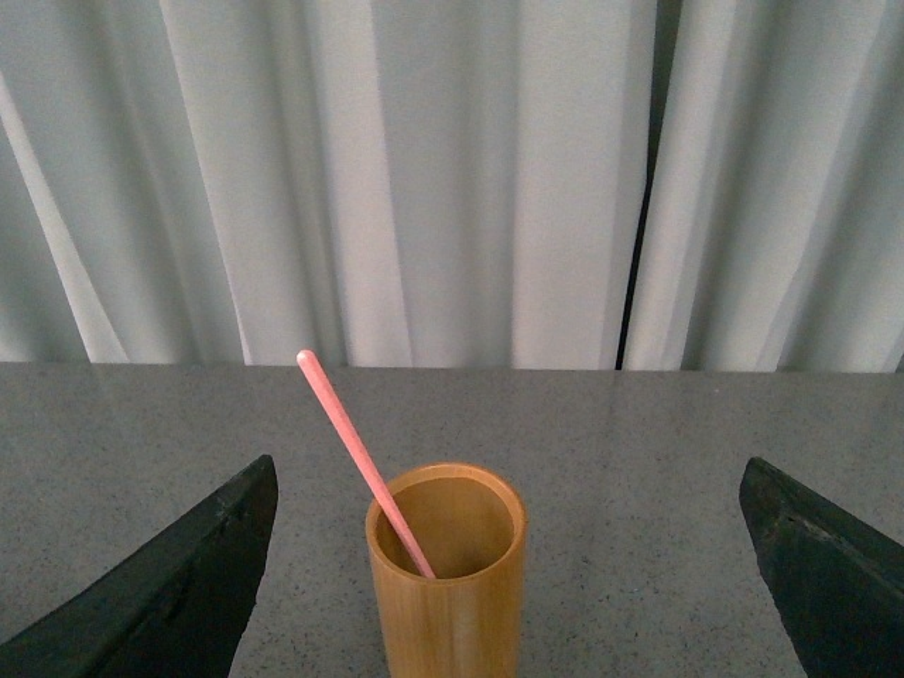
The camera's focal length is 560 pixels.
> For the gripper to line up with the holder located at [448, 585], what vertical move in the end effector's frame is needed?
down: 14.4 cm
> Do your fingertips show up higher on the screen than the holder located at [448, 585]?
yes
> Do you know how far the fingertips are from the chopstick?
~16.3 cm
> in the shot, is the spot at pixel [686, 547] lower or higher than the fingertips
lower
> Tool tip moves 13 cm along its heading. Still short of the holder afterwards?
no
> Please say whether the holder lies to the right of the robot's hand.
no
